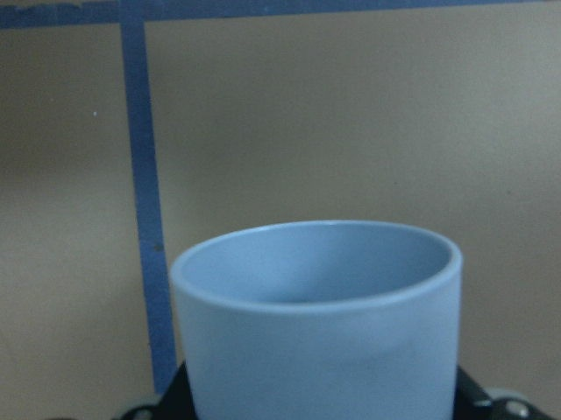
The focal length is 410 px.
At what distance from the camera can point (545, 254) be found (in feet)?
0.620

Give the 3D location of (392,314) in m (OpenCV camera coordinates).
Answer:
(0.030, 0.028, 0.112)

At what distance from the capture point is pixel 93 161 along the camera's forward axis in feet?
0.565

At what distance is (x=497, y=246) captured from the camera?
0.613 feet

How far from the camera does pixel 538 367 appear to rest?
7.33 inches

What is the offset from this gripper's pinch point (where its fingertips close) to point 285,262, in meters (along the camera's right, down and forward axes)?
(-0.011, -0.037, 0.010)

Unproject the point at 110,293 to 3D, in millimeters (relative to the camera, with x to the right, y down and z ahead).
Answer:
(-72, 34, 170)

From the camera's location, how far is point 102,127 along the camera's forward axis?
173mm

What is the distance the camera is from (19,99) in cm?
17.1

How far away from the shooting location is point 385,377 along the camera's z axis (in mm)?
106

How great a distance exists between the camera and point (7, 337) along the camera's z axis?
6.53 inches

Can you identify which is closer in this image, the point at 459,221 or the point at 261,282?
the point at 261,282

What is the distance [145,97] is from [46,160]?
0.049 metres

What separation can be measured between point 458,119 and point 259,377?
151 millimetres

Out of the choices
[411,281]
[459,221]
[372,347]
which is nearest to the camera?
[372,347]

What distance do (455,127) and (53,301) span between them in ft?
0.628

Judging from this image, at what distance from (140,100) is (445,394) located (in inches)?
6.19

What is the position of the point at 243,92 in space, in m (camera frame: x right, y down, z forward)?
(-0.017, -0.053, 0.179)

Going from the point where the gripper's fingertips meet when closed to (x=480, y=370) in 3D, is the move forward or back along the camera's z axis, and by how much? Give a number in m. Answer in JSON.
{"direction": "forward", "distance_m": 0.023}

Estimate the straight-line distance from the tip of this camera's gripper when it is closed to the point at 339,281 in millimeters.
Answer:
32

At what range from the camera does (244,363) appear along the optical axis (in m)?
0.099

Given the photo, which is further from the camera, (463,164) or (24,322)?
(463,164)

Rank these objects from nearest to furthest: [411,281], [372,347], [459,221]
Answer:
1. [372,347]
2. [411,281]
3. [459,221]

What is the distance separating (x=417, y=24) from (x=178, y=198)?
13.5cm

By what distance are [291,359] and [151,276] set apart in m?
0.094

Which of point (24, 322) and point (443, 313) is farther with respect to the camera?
point (24, 322)

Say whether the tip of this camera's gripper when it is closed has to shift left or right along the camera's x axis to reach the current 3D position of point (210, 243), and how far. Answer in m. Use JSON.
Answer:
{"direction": "left", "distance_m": 0.041}
